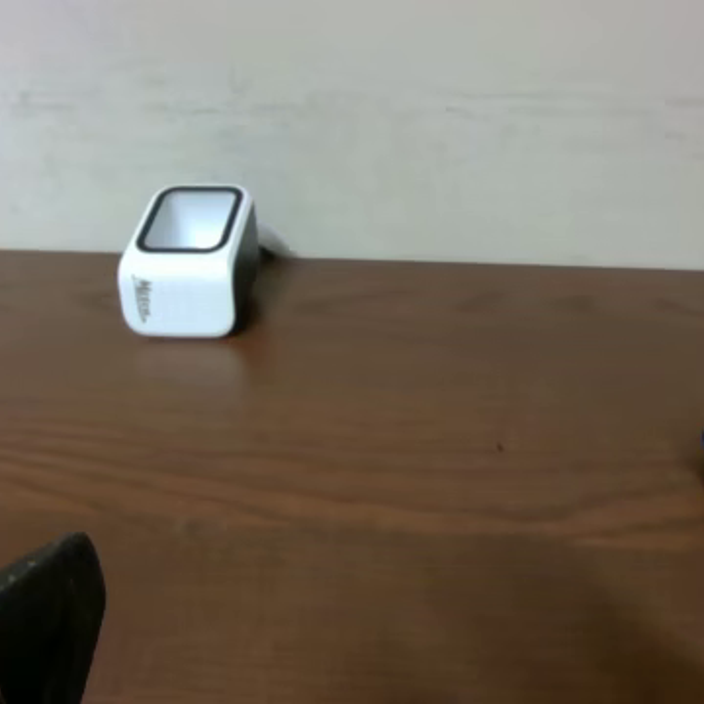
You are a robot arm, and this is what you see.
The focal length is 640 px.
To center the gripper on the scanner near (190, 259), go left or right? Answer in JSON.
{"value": "left"}

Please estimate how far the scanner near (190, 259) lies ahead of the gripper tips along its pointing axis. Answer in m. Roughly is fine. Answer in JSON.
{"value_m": 0.37}

